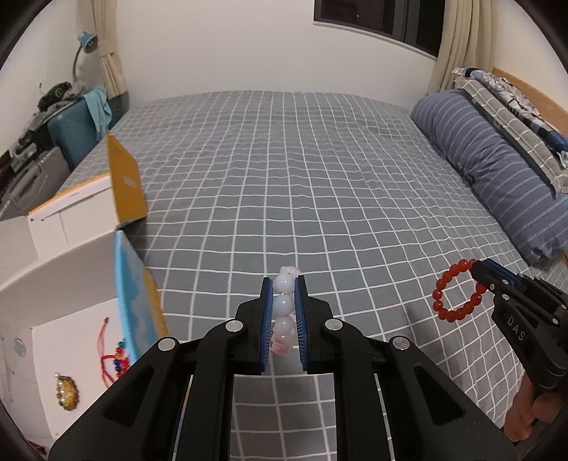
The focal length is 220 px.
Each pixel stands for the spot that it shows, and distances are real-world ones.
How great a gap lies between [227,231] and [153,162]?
388 mm

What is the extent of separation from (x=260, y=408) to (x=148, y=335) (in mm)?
145

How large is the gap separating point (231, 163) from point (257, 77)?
0.640m

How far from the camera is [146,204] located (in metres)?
0.411

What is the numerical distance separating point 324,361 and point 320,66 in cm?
112.8

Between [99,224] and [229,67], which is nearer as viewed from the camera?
[99,224]

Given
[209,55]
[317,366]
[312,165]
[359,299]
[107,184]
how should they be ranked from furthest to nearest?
[209,55] → [312,165] → [107,184] → [359,299] → [317,366]

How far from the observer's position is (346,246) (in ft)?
1.158

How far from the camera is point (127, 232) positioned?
34.9cm

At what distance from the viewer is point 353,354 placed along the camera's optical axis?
0.191 feet

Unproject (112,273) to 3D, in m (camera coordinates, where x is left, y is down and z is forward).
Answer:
(0.226, 0.054, 0.223)

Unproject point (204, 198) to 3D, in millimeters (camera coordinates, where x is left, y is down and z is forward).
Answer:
(160, -70, 426)

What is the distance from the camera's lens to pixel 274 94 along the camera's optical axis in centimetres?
86.3

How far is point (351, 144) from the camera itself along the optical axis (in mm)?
651

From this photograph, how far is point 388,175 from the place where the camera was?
0.546 m

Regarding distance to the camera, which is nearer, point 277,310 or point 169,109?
point 277,310

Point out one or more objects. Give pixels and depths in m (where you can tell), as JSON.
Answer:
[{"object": "open white box", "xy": [53, 319]}, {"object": "pale pink bead bracelet", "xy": [283, 312]}, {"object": "grey checked bed", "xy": [284, 170], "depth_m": 0.512}]

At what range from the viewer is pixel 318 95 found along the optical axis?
0.859 metres
